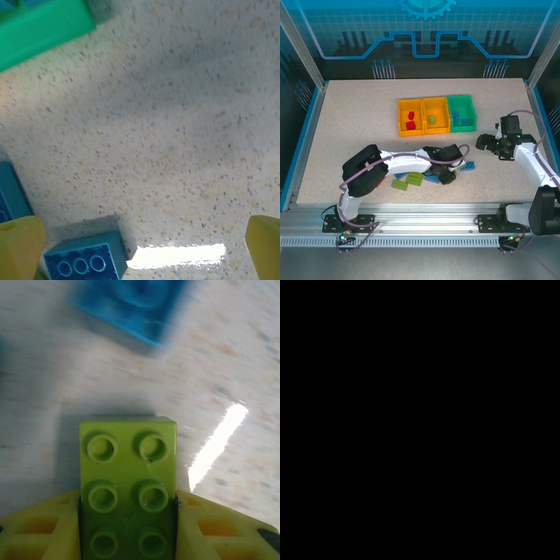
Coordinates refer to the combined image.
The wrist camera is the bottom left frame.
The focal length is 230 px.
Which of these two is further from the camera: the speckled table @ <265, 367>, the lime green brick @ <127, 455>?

The speckled table

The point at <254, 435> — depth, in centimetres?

10.4 cm

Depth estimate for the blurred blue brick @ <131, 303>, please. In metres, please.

0.085 m

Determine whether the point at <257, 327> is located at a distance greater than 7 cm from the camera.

Yep

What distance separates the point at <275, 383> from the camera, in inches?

4.0 in

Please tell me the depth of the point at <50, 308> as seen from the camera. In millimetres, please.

90 mm

